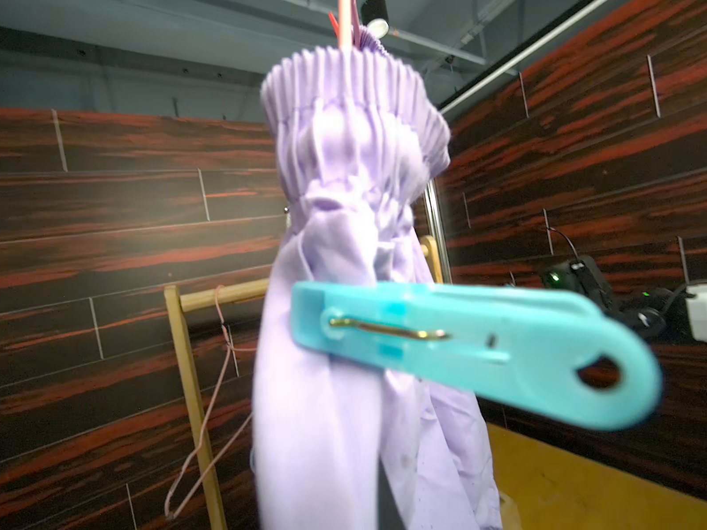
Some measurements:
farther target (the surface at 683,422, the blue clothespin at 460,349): the surface at 683,422
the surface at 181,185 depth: 0.621 m
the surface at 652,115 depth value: 0.598 m
